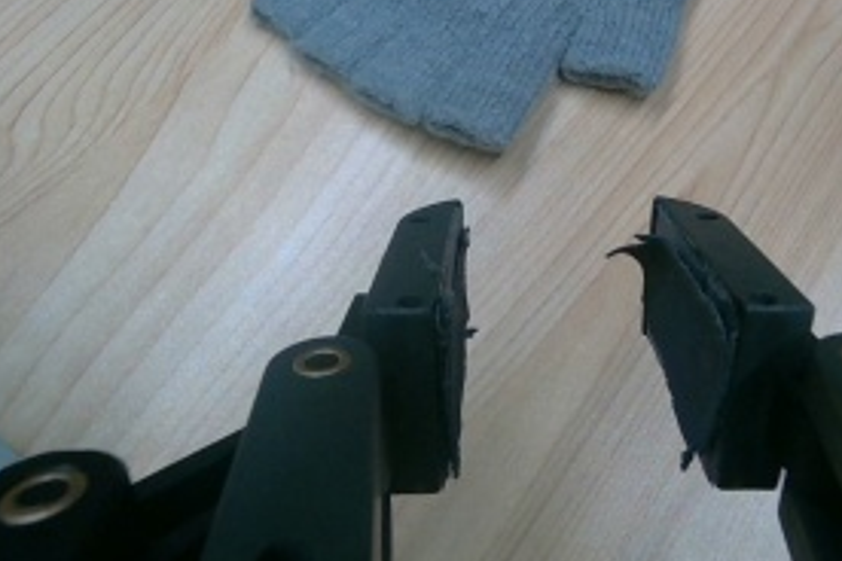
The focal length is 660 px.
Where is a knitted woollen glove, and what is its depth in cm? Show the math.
Location: (456, 1)
Edges: (269, 27), (678, 27)
Size in pixels = 678 − 269 = 409 px
True size ≈ 11.8 cm
Distance from the camera = focal length × true size / size in pixels = 660 × 11.8 / 409 = 19.0 cm
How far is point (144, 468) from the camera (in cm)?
14.6
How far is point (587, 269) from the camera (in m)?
0.169
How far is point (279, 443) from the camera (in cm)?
6.4
